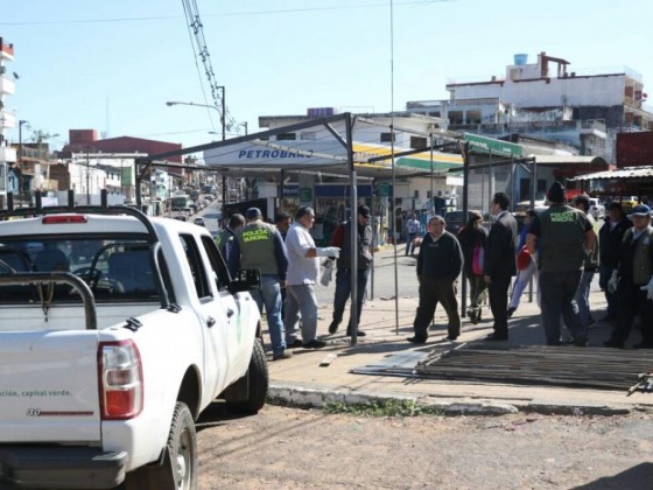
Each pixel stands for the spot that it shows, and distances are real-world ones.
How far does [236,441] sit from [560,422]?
2596mm

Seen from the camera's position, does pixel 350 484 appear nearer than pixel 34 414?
No

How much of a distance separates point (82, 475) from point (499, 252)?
698 centimetres

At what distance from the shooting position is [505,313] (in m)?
9.78

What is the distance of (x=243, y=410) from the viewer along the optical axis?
23.4 feet

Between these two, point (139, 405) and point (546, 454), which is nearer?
point (139, 405)

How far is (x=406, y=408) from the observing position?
6861 millimetres

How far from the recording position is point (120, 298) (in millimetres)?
5388

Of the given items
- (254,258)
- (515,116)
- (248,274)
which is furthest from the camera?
(515,116)

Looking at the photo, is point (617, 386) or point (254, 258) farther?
point (254, 258)

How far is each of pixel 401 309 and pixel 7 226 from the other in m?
9.23

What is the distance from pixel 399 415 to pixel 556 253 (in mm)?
3241

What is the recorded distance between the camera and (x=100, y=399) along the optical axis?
12.1ft

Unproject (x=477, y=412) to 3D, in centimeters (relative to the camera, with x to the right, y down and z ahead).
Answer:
(128, 142, 669)

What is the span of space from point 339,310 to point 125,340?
7295 millimetres

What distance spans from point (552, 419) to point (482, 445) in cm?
86

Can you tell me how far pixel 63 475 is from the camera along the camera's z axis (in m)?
3.64

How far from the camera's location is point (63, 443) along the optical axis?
3795 mm

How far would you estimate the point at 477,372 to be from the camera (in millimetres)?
7786

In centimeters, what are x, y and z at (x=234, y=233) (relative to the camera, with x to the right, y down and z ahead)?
(-119, -14, 1014)

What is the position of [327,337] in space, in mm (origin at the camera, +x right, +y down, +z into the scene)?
(6, 1276, 10792)

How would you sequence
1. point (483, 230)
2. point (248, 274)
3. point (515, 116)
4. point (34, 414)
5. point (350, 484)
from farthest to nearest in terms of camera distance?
point (515, 116)
point (483, 230)
point (248, 274)
point (350, 484)
point (34, 414)

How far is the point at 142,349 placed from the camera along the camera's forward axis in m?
3.88
